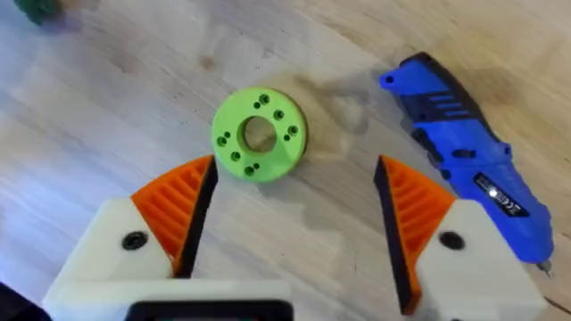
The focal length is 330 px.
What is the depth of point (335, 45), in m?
0.300
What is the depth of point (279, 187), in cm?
33.1
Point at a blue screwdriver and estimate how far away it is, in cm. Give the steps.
Pixel: (464, 170)
Opposite edges: (399, 66), (550, 253)
Span in the image = √((550 − 399)² + (253 − 66)²) = 240 px
Actual span ≈ 18.5 cm
Depth = focal length × actual span / span in the image = 330 × 18.5 / 240 = 25.4 cm
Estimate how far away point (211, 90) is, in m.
0.325
